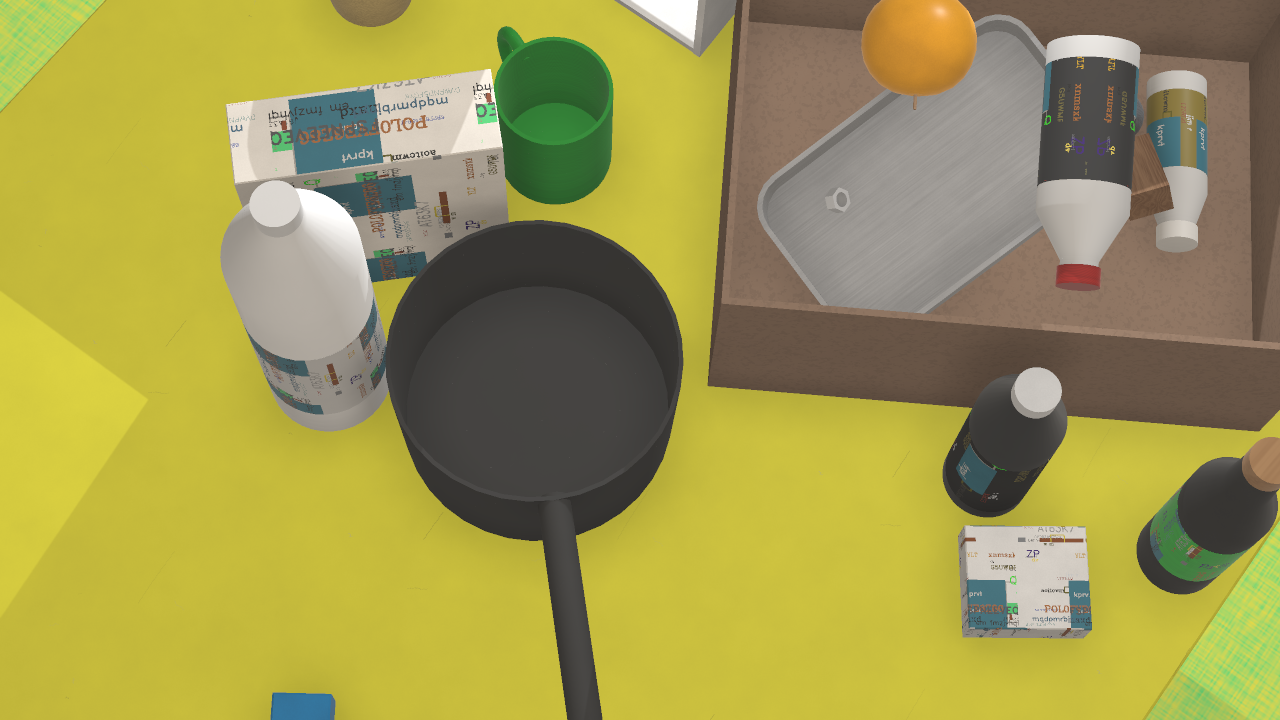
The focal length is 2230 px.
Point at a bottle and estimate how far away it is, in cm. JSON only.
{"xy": [1179, 152], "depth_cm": 163.1}
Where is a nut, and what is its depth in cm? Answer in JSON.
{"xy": [841, 197], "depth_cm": 162.0}
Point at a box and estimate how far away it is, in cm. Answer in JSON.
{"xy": [384, 160], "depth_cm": 144.2}
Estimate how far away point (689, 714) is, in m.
1.534
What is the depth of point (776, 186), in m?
1.616
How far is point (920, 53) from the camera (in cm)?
150.6
